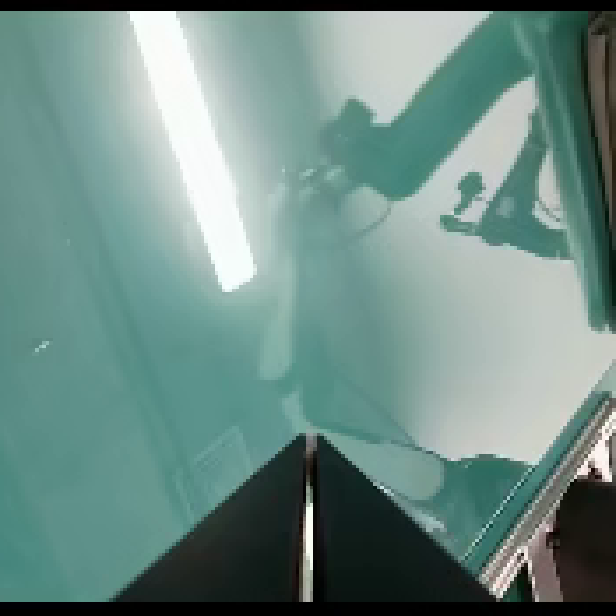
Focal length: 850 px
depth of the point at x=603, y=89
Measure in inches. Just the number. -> 29.7
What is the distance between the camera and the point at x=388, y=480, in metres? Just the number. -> 0.576
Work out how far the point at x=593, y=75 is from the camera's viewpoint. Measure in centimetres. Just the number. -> 75.1
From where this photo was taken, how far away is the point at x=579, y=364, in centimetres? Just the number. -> 78.5
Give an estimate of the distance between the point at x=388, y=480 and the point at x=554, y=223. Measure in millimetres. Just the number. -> 286
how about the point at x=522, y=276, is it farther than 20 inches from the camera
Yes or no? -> Yes.
